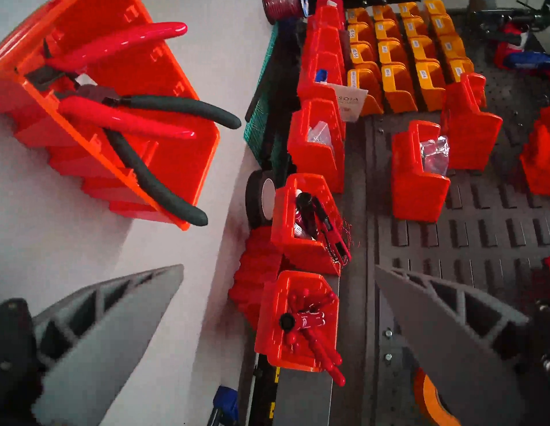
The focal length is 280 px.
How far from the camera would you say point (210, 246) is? 386 mm.
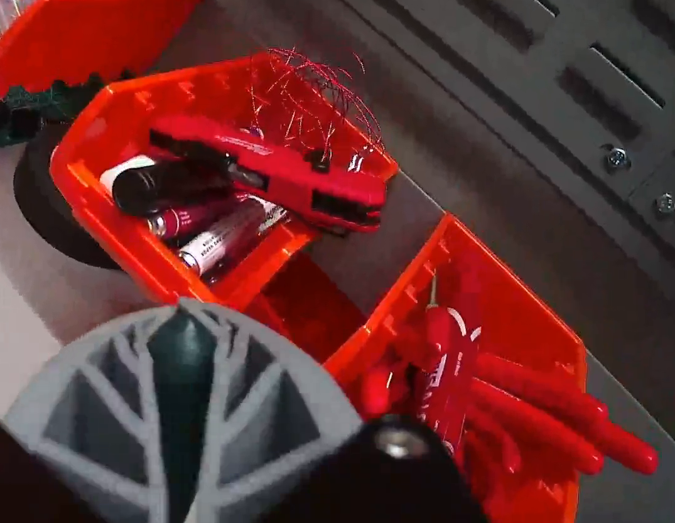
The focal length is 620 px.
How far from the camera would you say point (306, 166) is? 247 mm.
